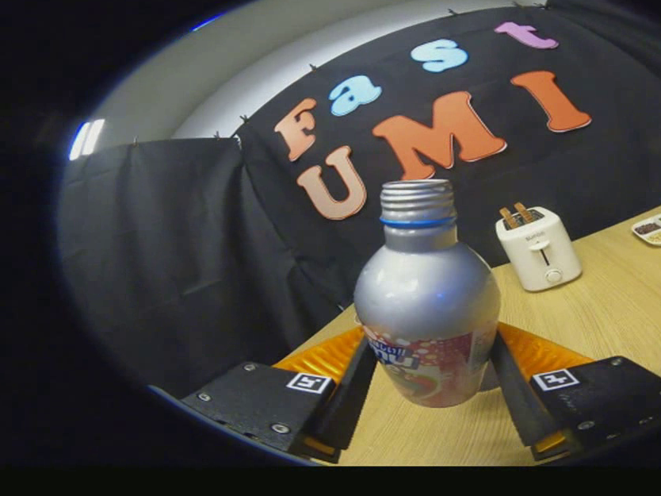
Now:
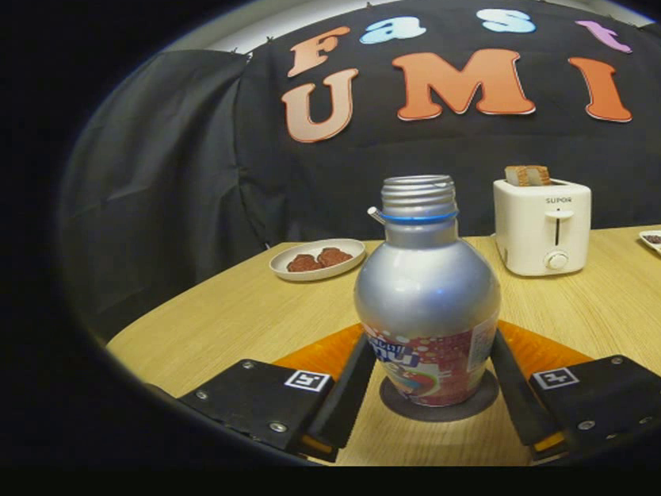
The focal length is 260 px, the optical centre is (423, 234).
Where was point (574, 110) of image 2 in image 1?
[538, 132]
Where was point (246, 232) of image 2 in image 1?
[320, 300]
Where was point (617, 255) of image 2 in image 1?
[612, 252]
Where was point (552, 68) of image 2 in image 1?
[502, 96]
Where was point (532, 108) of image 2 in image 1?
[503, 144]
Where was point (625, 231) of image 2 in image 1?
[622, 225]
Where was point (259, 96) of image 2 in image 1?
[273, 181]
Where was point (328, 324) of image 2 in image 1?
hidden
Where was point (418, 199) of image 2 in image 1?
moved
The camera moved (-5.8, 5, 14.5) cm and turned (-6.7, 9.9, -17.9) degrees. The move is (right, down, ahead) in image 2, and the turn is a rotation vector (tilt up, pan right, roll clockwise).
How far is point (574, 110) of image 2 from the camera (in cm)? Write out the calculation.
Match in image 1: (538, 132)
Lens distortion: too large to triangulate
Depth by eye ≈ 51.0 cm
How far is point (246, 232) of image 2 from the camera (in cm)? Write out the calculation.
Match in image 1: (320, 300)
Lens distortion: too large to triangulate
Depth by eye ≈ 85.8 cm
